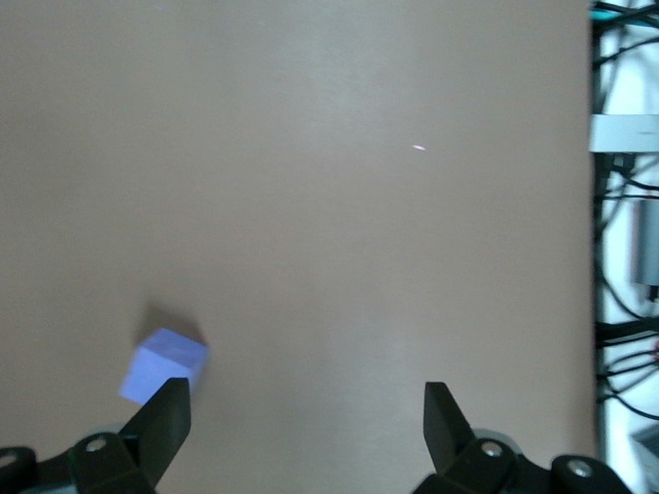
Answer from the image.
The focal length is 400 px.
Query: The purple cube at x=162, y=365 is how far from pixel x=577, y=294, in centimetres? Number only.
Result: 46.3
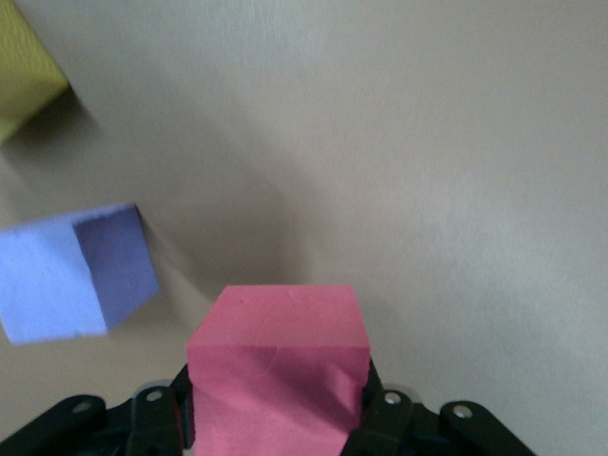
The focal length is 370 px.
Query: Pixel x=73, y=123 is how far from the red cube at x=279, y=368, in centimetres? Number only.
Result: 20.5
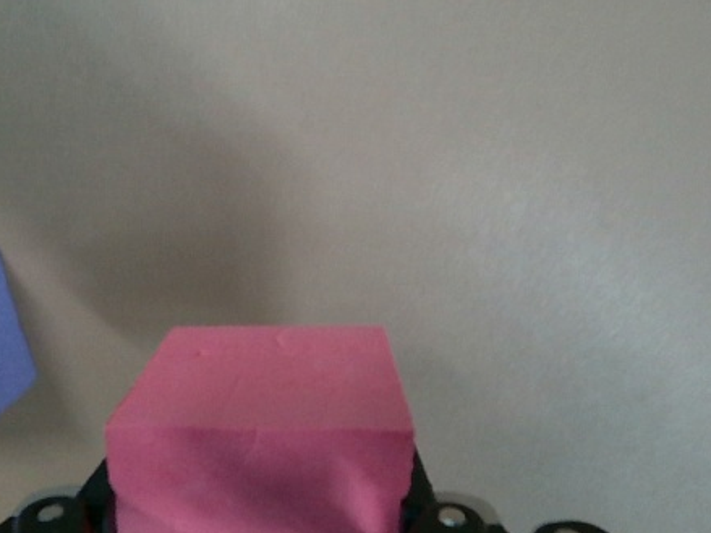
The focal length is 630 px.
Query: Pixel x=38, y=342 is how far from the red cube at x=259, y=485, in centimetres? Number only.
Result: 17.2
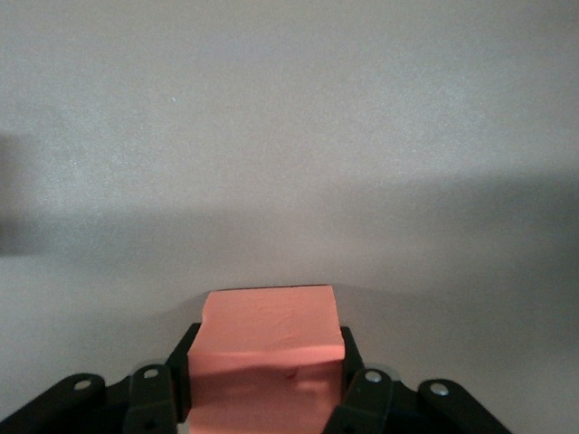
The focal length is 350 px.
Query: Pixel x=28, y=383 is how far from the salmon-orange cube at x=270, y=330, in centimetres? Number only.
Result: 15.3
